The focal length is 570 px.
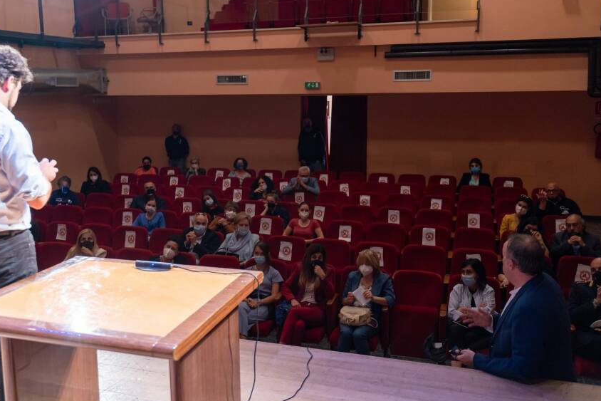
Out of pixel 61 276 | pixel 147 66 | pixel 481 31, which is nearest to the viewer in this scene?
pixel 61 276

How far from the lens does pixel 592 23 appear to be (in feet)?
25.0

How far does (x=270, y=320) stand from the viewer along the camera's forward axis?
15.9 feet

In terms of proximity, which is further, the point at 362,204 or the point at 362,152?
the point at 362,152

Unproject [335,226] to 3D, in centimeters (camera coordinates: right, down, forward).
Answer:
(39, 28, 633)

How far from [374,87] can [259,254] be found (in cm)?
462

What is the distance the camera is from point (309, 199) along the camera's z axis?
817 cm

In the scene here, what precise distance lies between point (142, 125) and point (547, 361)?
10540mm

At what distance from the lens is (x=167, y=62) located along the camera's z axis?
380 inches

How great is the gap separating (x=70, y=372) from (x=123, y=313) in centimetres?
51

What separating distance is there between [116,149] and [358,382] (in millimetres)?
10282

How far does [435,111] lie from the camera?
10.4m

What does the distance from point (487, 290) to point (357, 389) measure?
1900 millimetres

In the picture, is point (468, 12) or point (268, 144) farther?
point (268, 144)

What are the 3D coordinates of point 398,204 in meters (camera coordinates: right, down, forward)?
(1.28, 0.06, 7.51)

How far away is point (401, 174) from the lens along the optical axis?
32.4 feet

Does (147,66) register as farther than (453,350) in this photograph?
Yes

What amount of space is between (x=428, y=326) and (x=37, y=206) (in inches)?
127

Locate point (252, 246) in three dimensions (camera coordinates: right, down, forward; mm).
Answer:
(-493, 466, 5806)

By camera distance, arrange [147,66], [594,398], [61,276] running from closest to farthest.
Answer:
[61,276]
[594,398]
[147,66]

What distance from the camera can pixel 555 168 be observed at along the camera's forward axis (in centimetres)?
998

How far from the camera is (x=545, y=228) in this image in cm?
649

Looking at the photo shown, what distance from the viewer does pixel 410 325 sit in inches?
176
